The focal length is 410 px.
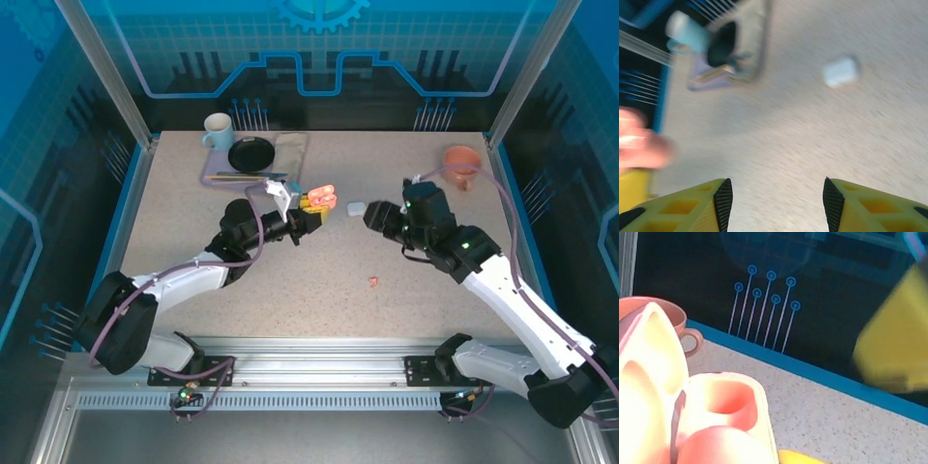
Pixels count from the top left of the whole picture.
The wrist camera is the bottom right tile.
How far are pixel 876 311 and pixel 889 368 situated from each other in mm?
543

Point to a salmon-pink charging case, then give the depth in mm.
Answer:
(644, 433), 70 mm

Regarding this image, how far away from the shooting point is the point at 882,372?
162 mm

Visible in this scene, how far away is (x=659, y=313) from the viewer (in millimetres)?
93

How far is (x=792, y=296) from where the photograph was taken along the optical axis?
72.0cm

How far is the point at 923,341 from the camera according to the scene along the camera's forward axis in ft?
0.485

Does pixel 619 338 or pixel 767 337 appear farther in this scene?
pixel 767 337

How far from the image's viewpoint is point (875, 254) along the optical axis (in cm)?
65.4

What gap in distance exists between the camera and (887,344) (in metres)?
0.158

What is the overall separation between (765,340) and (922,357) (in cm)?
62.2

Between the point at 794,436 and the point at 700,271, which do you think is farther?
the point at 700,271

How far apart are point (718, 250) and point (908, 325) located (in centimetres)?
62.4

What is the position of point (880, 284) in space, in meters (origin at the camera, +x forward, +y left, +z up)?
(0.669, -0.167, 0.101)

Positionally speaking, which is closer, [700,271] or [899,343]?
[899,343]

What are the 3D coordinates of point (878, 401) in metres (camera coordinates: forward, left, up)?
(0.698, -0.168, -0.087)

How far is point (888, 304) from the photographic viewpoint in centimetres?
15.5

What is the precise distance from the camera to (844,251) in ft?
2.185

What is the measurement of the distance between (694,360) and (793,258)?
0.239 metres
